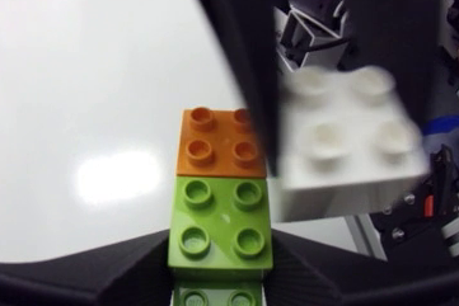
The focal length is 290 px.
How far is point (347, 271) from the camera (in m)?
0.05
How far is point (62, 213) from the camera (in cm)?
25.2
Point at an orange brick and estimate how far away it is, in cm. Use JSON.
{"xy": [220, 151], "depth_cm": 11.1}
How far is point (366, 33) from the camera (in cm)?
6.9
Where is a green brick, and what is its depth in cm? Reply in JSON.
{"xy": [220, 246], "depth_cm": 9.4}
